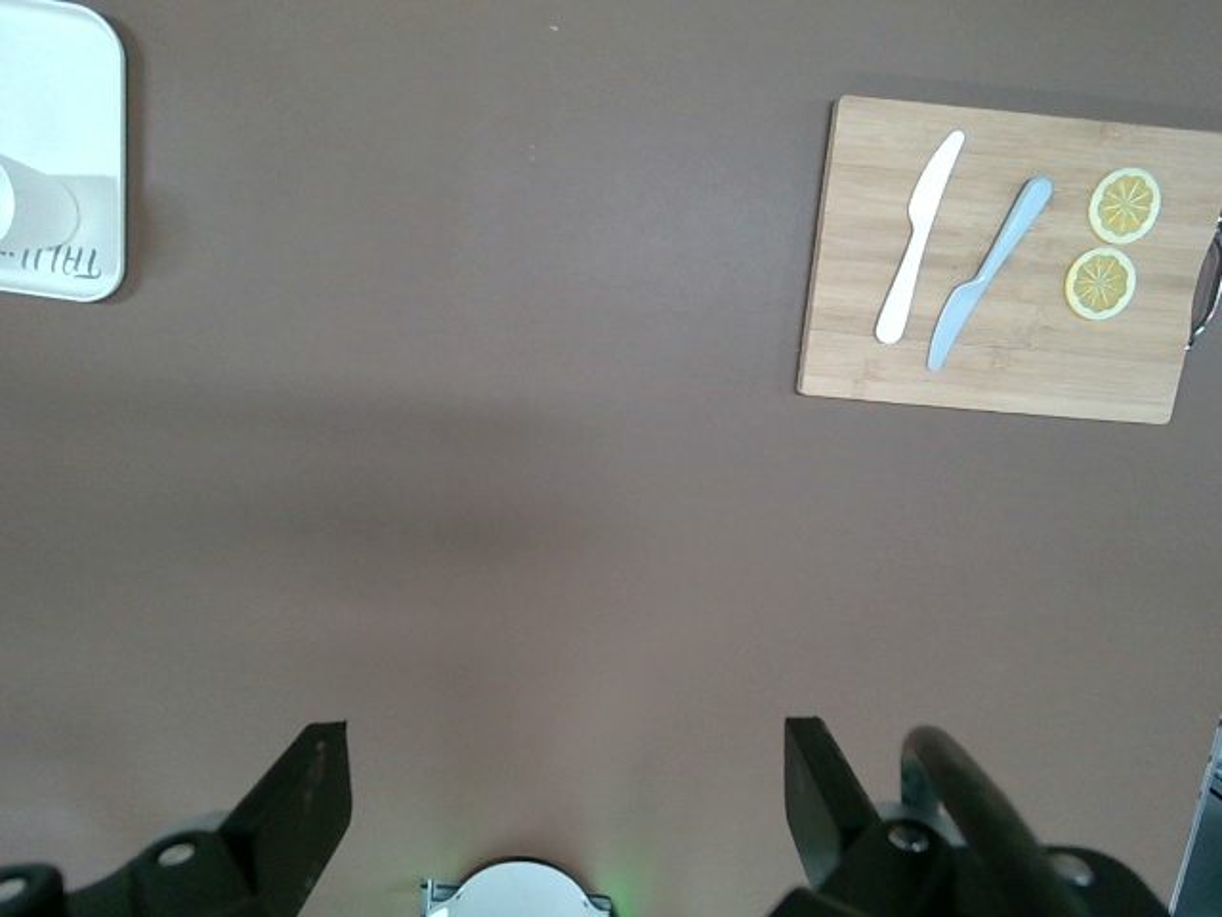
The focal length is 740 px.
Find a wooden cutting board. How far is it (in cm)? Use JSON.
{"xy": [1024, 358], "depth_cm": 62.6}
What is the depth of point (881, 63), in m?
0.587
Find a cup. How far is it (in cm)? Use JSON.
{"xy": [41, 214], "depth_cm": 59.0}
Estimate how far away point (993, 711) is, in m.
0.707
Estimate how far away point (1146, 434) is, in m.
0.655
